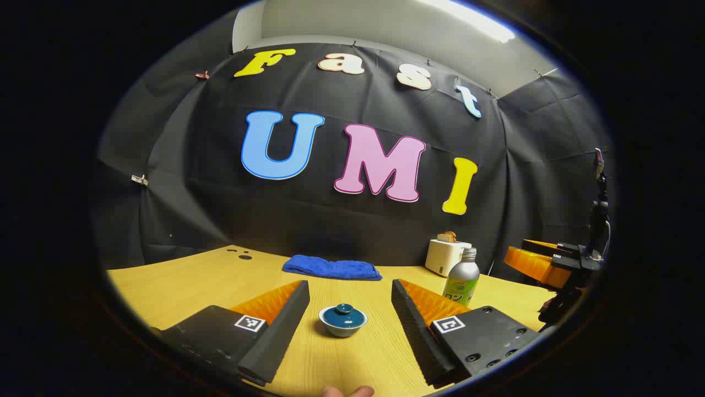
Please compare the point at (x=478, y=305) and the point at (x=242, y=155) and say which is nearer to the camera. The point at (x=478, y=305).
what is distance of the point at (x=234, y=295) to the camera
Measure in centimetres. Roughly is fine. 28 cm.
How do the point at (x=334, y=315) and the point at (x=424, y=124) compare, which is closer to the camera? The point at (x=334, y=315).
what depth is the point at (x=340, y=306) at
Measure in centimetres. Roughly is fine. 23 cm.
